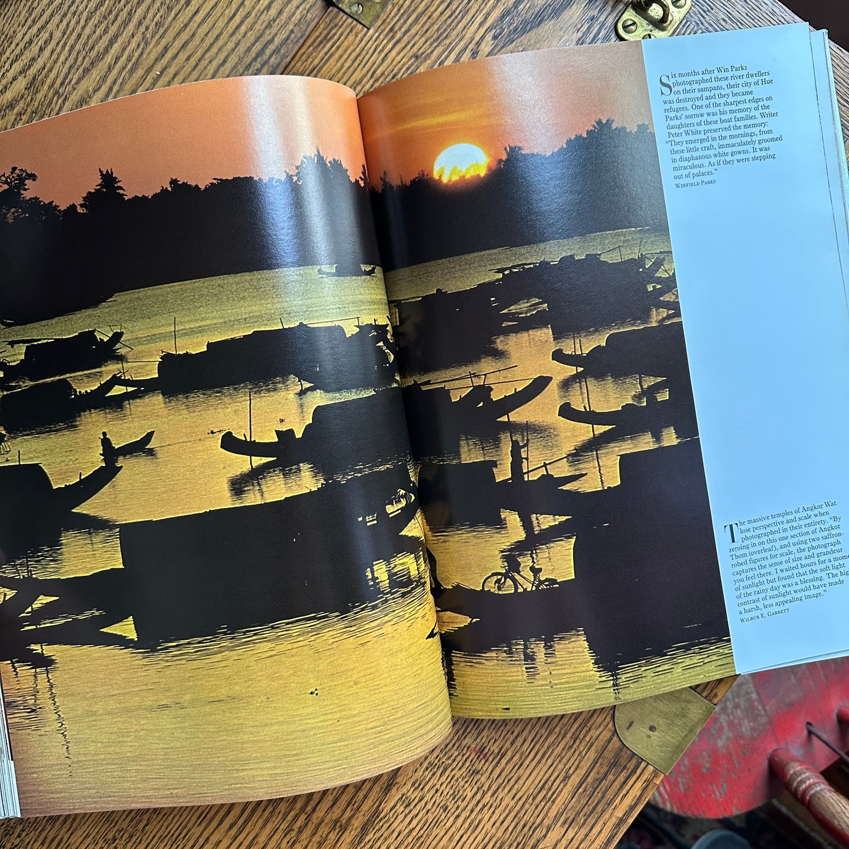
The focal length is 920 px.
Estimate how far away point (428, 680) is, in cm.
40.5
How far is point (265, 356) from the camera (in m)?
0.380
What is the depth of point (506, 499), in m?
0.408
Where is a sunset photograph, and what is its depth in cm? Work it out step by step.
Location: (547, 379)
Opposite edges: (497, 59), (593, 705)
Size in pixels = √((593 - 497)² + (705 - 59)²) = 653 px
Physical size ≈ 29.0 cm
Depth = focal length · physical size / size in pixels = 920 · 29.0 / 653 = 40.9 cm
